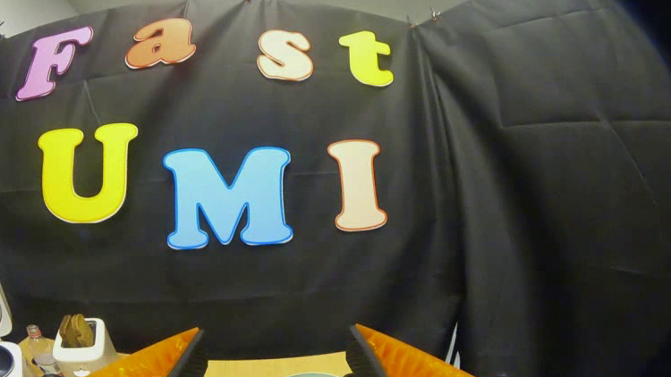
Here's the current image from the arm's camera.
how far the surface at column 134, row 114 from the surface at column 330, row 253 Just about 28.9in.
So how far away from us is the surface at column 330, row 253 in this picture? The surface at column 330, row 253 sits about 32.5in away.
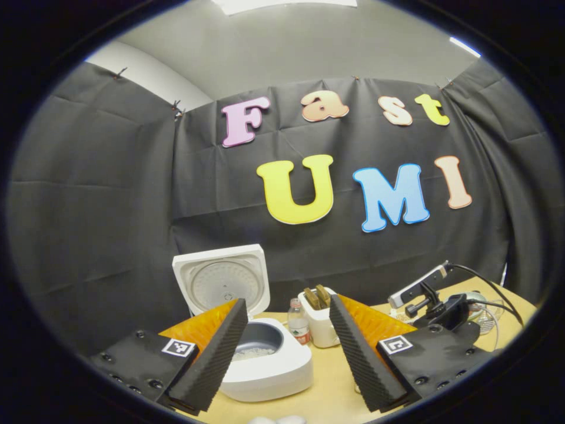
how far the surface at column 218, row 149 from the surface at column 286, row 259 Just about 29.9in.
So how far away from us is the surface at column 313, row 333 in this picture? The surface at column 313, row 333 sits about 19.5in away.
